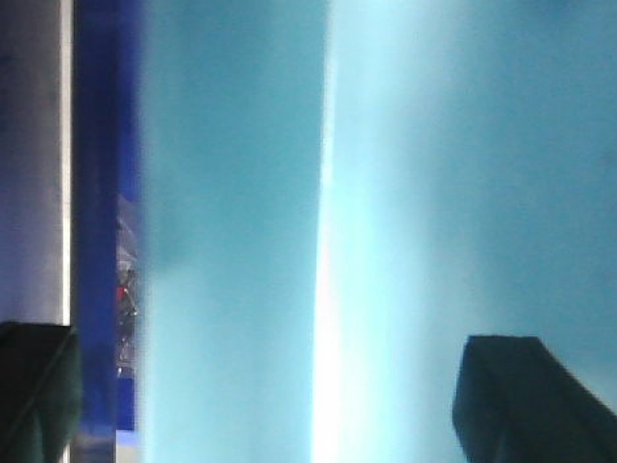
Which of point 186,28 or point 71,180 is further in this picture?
point 71,180

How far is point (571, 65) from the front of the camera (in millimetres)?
177

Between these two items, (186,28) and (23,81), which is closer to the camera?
(186,28)

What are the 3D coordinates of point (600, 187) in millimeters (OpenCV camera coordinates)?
(78, -12, 182)

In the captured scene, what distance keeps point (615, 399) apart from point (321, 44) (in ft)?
0.42

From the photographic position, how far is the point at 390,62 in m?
0.18

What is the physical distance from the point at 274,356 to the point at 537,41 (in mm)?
110

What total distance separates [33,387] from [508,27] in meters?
0.15

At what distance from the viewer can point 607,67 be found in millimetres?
176

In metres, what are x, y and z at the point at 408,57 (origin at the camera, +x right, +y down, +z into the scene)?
(0.027, -0.047, 0.181)

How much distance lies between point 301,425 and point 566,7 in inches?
5.39

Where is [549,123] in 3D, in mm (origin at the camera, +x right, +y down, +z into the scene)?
(64, -29, 180)

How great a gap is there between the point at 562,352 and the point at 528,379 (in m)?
0.09

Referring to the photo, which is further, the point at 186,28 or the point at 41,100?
the point at 41,100

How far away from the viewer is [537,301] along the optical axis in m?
0.19

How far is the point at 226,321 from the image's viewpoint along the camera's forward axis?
16.7 centimetres

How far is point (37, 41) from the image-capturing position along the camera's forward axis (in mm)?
202

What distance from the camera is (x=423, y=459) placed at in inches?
7.89

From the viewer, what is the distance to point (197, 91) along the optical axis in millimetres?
159

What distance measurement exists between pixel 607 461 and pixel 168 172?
111 millimetres

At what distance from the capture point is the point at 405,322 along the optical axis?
19.4 cm
